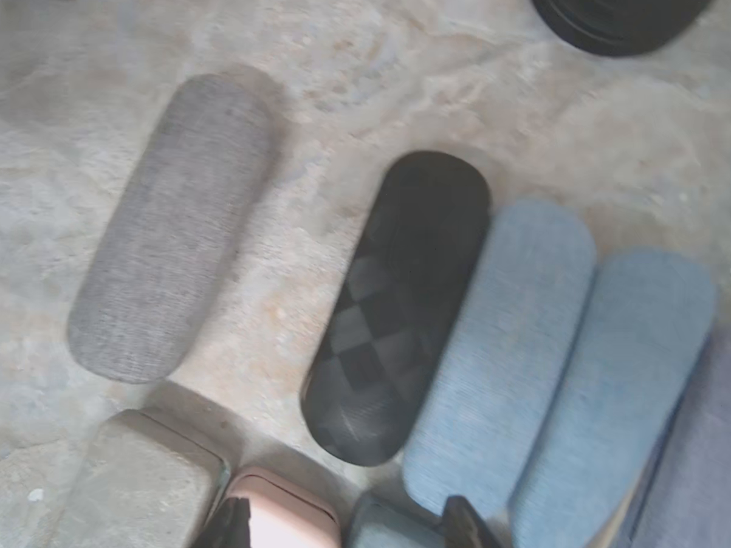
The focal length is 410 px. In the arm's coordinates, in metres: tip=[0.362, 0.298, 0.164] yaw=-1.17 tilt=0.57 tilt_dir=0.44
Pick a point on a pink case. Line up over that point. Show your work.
Pink case: pixel (293, 521)
Spot straight below the gripper: (352, 409)
Error right in the picture ~ -0.029 m
Error up in the picture ~ -0.051 m
Picture right, in the arm's axes = (cos(yaw), sin(yaw)) = (cos(-1.17), sin(-1.17)) = (0.390, -0.921)
Picture up, in the arm's axes = (-sin(yaw), cos(yaw)) = (0.921, 0.390)
Move = error right * picture right + error up * picture up = -0.029 * (0.390, -0.921) + (-0.051) * (0.921, 0.390) = (-0.058, 0.007) m
Goal = tip + move = (0.362, 0.298) + (-0.058, 0.007) = (0.304, 0.305) m
Distance to move = sqrt((-0.058)**2 + 0.007**2) = 0.058 m
Already lined up (within 0.02 m)? 0.058 >= 0.02, so no
